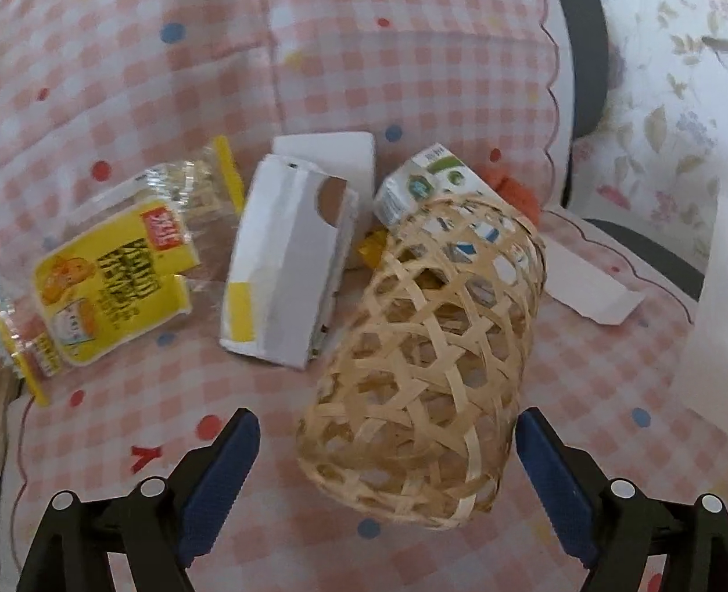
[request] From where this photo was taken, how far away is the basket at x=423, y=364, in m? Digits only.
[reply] 0.104
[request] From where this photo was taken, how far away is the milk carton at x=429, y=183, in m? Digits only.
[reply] 0.235
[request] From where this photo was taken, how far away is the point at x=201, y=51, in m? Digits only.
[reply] 0.172
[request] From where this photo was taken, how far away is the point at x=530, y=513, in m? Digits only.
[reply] 0.124
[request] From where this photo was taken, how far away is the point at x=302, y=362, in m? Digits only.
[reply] 0.202
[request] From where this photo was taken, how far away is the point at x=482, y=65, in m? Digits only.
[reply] 0.256
